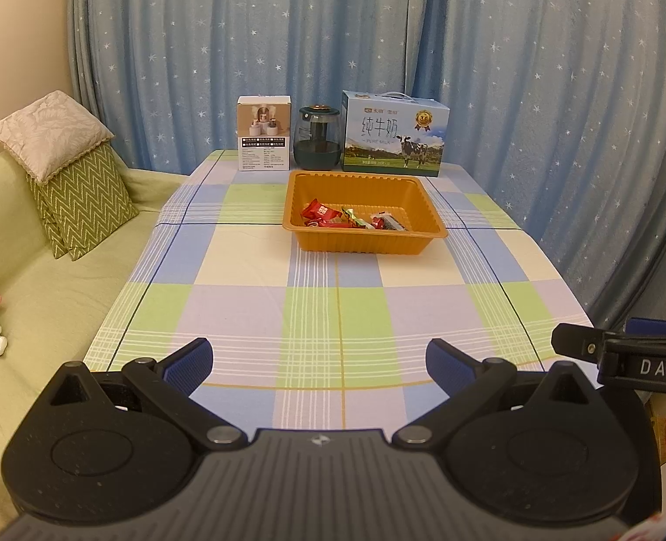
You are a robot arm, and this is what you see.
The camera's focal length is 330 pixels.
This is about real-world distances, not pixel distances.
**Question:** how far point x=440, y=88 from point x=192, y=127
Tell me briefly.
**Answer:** Around 0.972 m.

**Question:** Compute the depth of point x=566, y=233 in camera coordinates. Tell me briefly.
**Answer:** Maybe 1.114 m.

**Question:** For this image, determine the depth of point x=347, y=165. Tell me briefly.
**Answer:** The depth is 0.840 m.

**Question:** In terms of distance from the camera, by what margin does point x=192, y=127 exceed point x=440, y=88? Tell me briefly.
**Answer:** Looks like 0.301 m.

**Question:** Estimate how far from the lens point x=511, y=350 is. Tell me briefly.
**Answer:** About 0.418 m from the camera.

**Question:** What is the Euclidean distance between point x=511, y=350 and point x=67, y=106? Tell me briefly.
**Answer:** Roughly 1.639 m.

